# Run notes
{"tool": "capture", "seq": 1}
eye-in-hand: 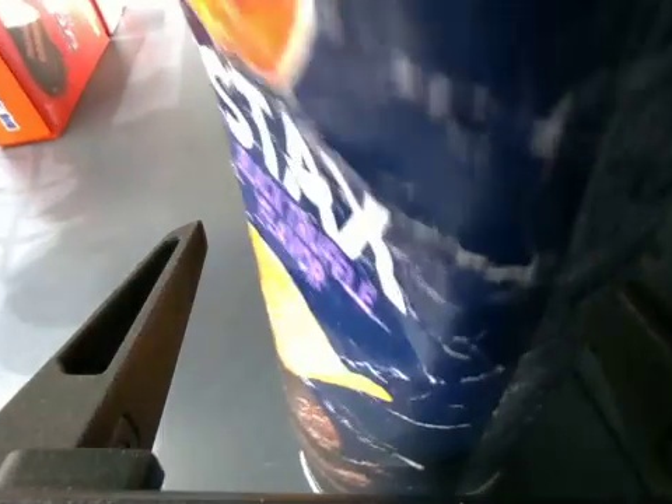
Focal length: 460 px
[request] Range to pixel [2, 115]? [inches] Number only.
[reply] 11.5
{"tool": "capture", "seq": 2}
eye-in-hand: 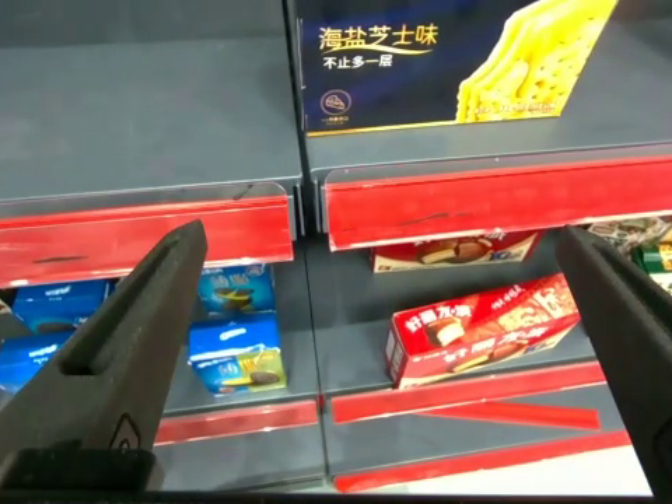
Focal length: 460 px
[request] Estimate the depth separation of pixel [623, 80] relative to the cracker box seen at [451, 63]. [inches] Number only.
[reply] 2.1
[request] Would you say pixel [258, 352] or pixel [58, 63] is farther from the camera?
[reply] pixel [258, 352]
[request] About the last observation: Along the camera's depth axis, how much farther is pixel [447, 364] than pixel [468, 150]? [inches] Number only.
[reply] 10.6
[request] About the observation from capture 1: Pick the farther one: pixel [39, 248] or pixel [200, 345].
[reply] pixel [39, 248]
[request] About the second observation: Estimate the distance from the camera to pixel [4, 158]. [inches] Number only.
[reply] 9.2
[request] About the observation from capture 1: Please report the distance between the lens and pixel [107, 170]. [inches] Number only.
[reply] 10.9
